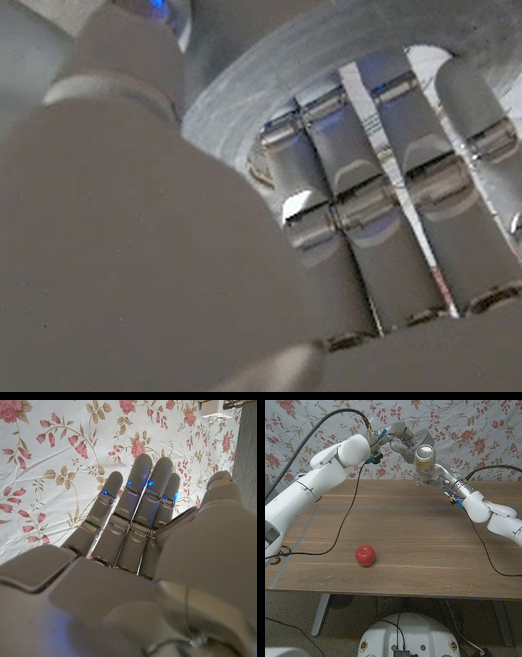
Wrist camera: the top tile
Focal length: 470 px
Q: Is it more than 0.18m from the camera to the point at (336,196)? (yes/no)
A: no
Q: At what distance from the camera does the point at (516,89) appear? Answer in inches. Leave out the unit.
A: 15.6
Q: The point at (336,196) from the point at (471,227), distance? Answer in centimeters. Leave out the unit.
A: 3.2
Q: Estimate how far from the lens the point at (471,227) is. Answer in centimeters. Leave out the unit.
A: 9.5
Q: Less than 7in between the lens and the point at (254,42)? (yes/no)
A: yes
